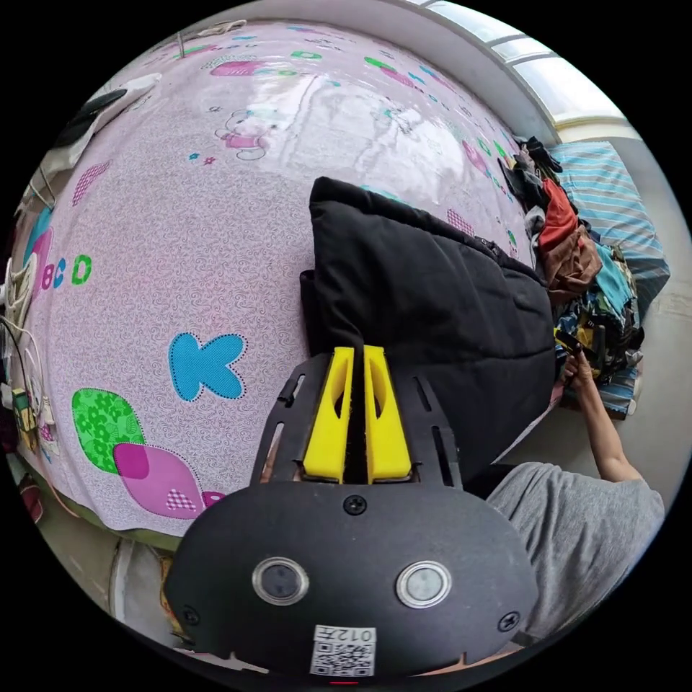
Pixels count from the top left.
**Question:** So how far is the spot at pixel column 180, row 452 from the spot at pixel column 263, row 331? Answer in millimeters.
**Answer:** 170 millimetres

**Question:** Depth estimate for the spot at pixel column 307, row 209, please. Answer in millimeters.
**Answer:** Depth: 197 millimetres.

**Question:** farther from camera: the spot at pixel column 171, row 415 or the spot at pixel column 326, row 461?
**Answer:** The spot at pixel column 171, row 415, by depth.

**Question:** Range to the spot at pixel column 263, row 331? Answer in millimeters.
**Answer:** Estimated at 193 millimetres.

